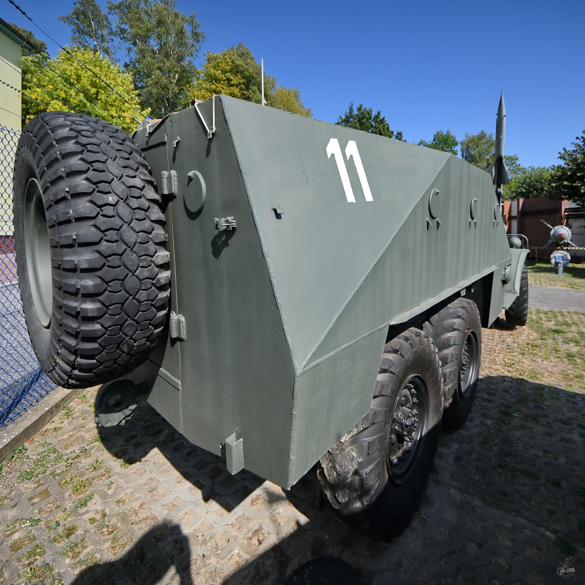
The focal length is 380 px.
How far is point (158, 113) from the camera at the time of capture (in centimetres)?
2692

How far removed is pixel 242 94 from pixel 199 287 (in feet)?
87.7

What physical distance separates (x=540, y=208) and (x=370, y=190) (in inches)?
980

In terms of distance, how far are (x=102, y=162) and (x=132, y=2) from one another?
110 ft

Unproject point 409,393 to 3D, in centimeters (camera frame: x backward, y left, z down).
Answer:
(-253, -78, 67)

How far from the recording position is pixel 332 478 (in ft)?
6.45

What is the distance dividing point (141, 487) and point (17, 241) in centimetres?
188

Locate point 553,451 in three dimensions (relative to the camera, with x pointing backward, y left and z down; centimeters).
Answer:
(-324, -222, 136)

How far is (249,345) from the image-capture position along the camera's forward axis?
1558 millimetres

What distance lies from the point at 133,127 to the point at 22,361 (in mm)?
12680

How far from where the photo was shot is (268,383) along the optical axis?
1495mm

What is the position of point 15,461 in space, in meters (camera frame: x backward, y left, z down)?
(-3.06, 2.23, 1.36)

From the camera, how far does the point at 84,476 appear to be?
2.86m

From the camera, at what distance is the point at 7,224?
3791 millimetres

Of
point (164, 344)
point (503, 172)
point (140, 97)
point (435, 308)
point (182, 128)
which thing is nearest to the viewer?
point (182, 128)

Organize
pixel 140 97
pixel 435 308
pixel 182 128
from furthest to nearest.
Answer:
pixel 140 97, pixel 435 308, pixel 182 128

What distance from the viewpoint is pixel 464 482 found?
2.82 metres

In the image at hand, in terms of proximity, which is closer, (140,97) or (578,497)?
(578,497)

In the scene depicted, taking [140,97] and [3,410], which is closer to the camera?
[3,410]

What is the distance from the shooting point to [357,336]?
1758 mm

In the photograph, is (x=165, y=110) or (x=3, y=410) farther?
(x=165, y=110)

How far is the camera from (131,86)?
16797 mm

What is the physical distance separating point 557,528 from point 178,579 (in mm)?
2328
